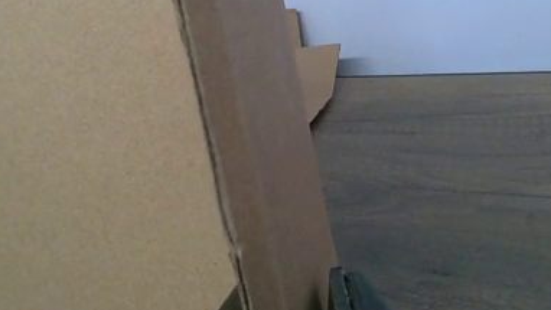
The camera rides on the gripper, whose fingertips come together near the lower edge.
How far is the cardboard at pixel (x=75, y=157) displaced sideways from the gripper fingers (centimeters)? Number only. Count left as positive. 5.9
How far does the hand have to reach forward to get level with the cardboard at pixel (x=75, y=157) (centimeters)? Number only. 5.3
